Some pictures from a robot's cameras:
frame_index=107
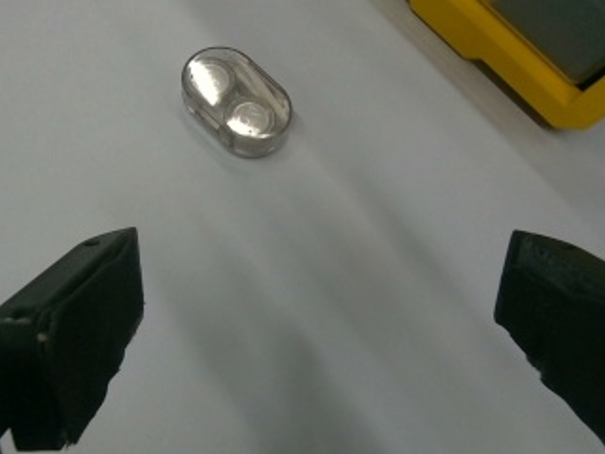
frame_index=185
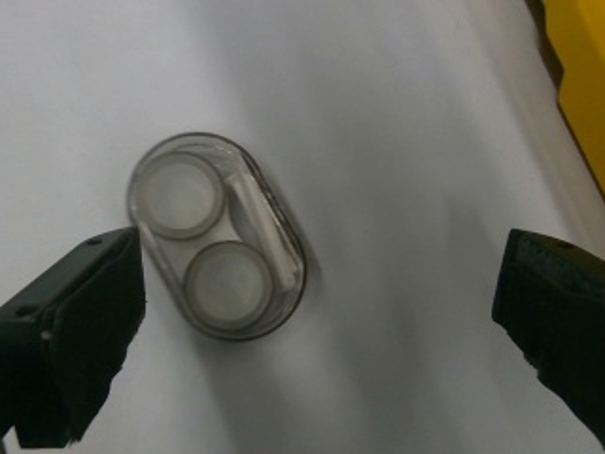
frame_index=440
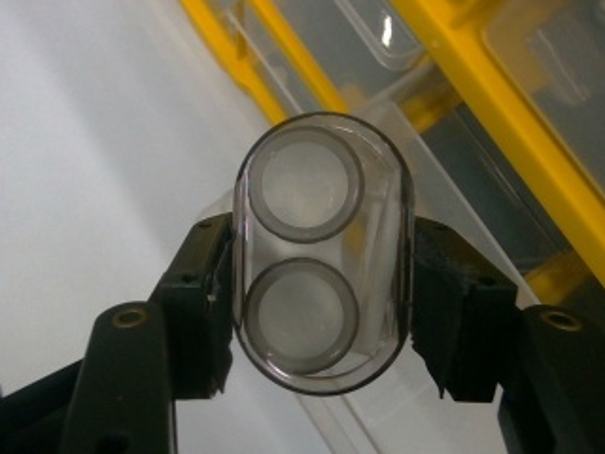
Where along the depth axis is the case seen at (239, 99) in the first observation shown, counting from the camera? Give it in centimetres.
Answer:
20.7 centimetres
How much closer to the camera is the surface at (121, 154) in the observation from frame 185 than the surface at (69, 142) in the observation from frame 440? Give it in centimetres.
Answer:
18.3 centimetres
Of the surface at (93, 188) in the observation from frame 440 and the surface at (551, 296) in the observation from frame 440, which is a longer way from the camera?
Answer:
the surface at (93, 188) in the observation from frame 440
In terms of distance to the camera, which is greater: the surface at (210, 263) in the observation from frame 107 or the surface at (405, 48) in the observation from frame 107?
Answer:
the surface at (405, 48) in the observation from frame 107
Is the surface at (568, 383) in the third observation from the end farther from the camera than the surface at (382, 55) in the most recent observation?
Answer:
nope
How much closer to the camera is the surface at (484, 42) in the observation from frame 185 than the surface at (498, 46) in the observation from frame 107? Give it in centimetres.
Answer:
7.7 centimetres
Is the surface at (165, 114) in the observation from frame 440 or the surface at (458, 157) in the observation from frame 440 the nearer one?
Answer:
the surface at (458, 157) in the observation from frame 440
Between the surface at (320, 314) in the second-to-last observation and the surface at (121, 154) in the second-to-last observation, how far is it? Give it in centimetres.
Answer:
8.5 centimetres
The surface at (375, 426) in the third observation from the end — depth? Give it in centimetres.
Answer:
18.5 centimetres
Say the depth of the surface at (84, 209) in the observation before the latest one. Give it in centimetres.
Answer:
12.7 centimetres
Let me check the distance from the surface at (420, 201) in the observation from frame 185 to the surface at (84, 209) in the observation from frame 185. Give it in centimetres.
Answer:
11.5 centimetres
